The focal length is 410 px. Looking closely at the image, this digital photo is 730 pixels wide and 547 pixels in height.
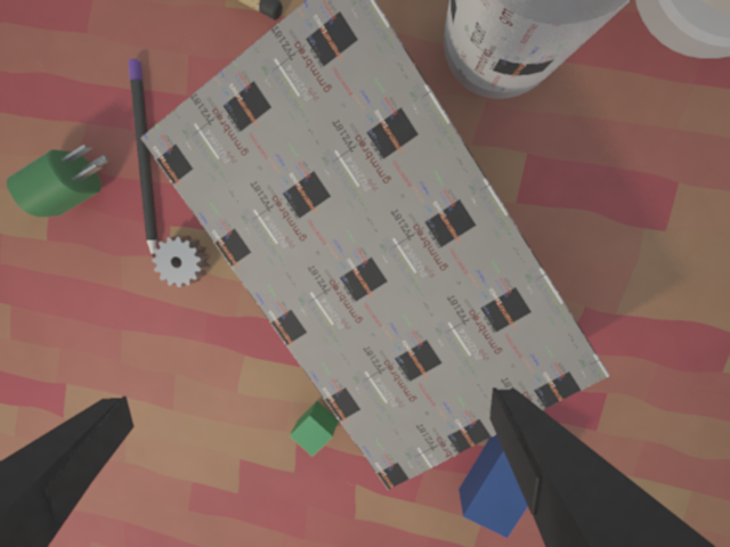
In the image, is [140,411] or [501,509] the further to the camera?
[140,411]

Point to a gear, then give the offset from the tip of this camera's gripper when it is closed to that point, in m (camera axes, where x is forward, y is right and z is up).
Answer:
[175, 263], offset (0.151, -0.110, 0.046)

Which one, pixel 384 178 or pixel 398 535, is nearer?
pixel 384 178

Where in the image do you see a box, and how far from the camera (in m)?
[371, 237], 0.216 m

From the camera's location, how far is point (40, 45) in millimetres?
266

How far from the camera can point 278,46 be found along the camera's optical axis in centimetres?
20.4

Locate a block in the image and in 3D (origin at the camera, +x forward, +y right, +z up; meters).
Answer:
(314, 429), at (0.269, -0.033, -0.102)

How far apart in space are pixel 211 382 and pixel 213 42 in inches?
8.87

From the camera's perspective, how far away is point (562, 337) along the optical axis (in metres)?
0.21

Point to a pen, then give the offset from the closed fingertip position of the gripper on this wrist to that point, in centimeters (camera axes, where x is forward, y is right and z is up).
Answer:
(143, 153), offset (14.2, -12.6, 11.7)

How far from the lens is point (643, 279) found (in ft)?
0.82

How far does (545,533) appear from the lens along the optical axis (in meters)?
0.09

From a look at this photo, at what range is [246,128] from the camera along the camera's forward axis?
0.699 feet

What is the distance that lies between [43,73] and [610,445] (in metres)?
0.44

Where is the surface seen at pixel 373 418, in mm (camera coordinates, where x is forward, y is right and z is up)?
(234, 5, -83)

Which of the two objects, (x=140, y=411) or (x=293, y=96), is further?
(x=140, y=411)

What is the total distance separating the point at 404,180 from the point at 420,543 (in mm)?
260

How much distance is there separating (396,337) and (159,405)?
197 millimetres

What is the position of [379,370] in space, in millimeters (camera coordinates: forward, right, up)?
(229, 8, -54)

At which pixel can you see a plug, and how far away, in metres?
(56, 182), 0.245 metres

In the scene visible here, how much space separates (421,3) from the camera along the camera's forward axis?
236 mm

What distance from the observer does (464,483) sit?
28.2 centimetres
